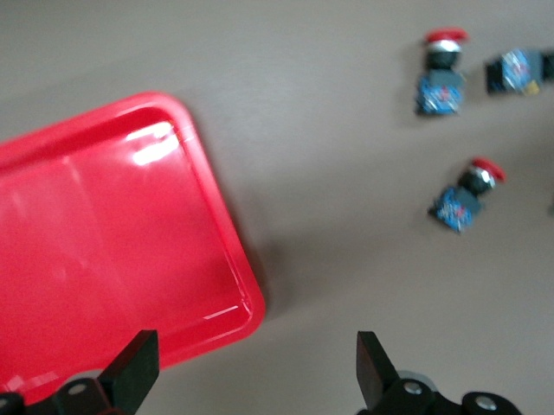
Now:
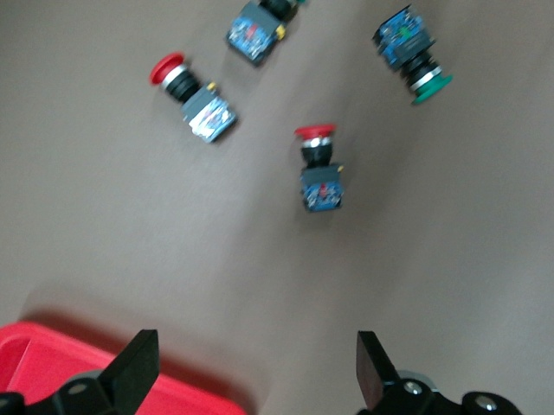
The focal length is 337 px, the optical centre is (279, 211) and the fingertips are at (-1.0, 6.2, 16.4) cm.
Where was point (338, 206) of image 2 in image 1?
[459, 232]
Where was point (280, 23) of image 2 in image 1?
[537, 81]
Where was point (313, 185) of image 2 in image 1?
[456, 201]
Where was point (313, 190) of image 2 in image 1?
[453, 205]
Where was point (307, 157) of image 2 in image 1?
[465, 179]
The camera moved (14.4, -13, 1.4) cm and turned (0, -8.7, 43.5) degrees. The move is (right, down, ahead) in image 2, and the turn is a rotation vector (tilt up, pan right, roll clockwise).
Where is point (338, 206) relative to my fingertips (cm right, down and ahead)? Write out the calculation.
Same point in image 1: (459, 232)
Lens distortion: small
Without the rotation = (459, 232) rotated by (0, 8.7, -43.5) degrees = (486, 72)
Shift in x = 486 - 338 = 148 px
Pixels from centre = 486 - 279 = 207 px
Depth = (focal length * move right - pixels from centre * move ahead) / shift = (337 * 14.4 - 207 * 1.4) / 148 = (4852.8 - 289.8) / 148 = 4563 / 148 = 30.8 cm
Right of the camera = (x - centre x) * depth / focal length = (338 - 279) * 30.8 / 337 = 5.4 cm
Down from the camera = (y - centre y) * depth / focal length = (206 - 211) * 30.8 / 337 = -0.5 cm
From the fingertips = (right, down, depth) - fingertips = (5.4, -0.5, 30.8) - (-1.0, 6.2, 16.4) = (6.4, -6.7, 14.4) cm
Between the fingers? no
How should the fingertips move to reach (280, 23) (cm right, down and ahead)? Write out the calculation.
Same point in image 1: (537, 81)
Lens distortion: small
Without the rotation = (537, 81) rotated by (0, 8.7, -43.5) degrees = (435, -109)
Shift in x = 435 - 280 = 155 px
Pixels from centre = 435 - 279 = 156 px
Depth = (focal length * move right - pixels from centre * move ahead) / shift = (337 * 14.4 - 156 * 1.4) / 155 = (4852.8 - 218.4) / 155 = 4634.4 / 155 = 29.9 cm
Right of the camera = (x - centre x) * depth / focal length = (280 - 279) * 29.9 / 337 = 0.1 cm
Down from the camera = (y - centre y) * depth / focal length = (23 - 211) * 29.9 / 337 = -16.7 cm
From the fingertips = (right, down, depth) - fingertips = (0.1, -16.7, 29.9) - (-1.0, 6.2, 16.4) = (1.1, -22.9, 13.5) cm
Between the fingers? no
